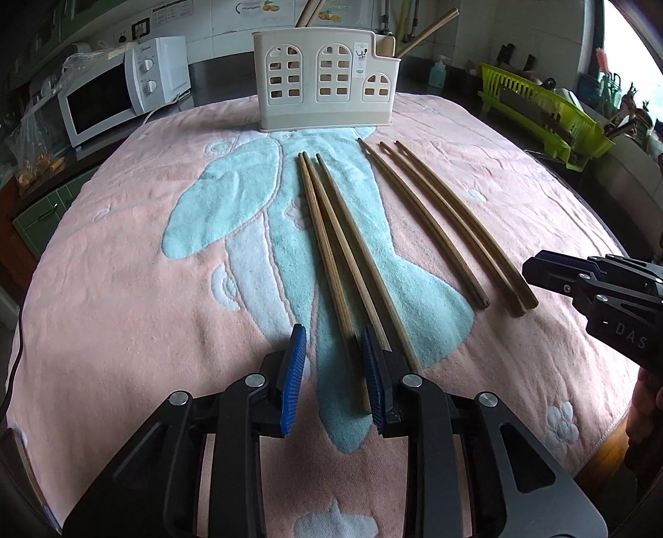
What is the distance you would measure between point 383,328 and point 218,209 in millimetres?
157

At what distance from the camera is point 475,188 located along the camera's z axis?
23.6cm

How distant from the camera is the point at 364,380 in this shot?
11.7 cm

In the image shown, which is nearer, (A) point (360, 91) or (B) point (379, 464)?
(B) point (379, 464)

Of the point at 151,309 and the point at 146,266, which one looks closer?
the point at 151,309

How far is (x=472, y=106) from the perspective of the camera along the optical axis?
67.4 cm

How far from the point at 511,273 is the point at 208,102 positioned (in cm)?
72.4

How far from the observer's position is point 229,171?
22.9cm

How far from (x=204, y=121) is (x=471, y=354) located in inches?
19.01

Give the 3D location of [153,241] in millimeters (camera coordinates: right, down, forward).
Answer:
(-143, -21, 166)

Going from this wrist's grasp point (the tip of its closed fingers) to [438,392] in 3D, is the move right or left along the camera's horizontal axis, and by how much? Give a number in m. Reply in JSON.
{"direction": "right", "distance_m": 0.033}

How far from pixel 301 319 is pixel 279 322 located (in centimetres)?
1.2

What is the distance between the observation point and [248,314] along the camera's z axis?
0.448 ft

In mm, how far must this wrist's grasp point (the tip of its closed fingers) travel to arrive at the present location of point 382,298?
35

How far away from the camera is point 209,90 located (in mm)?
669

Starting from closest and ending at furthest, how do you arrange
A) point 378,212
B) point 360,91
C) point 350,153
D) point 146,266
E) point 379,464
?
point 379,464 < point 146,266 < point 378,212 < point 350,153 < point 360,91

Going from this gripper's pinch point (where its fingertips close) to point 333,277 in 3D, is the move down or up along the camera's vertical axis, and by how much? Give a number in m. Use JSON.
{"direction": "up", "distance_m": 0.029}

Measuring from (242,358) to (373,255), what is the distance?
0.339 feet

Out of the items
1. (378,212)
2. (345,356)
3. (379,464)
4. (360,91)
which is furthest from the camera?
(360,91)

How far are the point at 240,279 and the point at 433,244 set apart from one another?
0.444 ft

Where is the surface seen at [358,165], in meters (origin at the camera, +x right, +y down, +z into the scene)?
(0.025, -0.103, 0.244)

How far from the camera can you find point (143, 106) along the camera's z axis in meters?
0.488

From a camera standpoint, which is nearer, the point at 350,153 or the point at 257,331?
the point at 257,331

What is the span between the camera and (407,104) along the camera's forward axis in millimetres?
444

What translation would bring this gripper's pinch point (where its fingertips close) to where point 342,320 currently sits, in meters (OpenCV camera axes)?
(0.005, -0.006, 0.005)

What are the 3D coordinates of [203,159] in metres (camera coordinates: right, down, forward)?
(-0.151, -0.125, 0.248)

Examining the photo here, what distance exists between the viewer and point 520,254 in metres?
0.178
